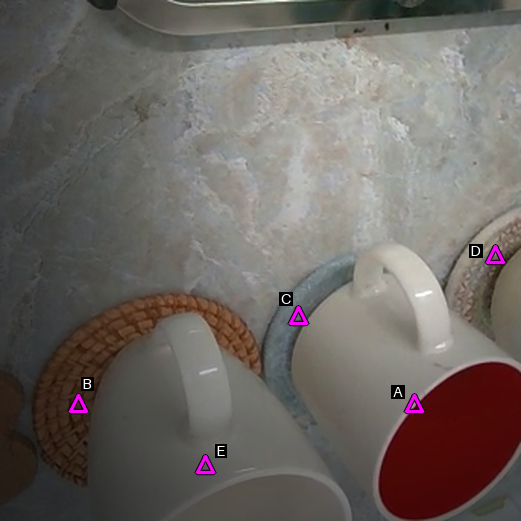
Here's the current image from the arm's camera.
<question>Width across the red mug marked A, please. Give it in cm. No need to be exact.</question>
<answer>8 centimetres</answer>
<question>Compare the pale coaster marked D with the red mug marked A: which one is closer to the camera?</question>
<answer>The red mug</answer>
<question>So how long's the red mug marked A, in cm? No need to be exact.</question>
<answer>11 centimetres</answer>
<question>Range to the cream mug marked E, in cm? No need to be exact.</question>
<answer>17 centimetres</answer>
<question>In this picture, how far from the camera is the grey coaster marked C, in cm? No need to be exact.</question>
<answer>29 centimetres</answer>
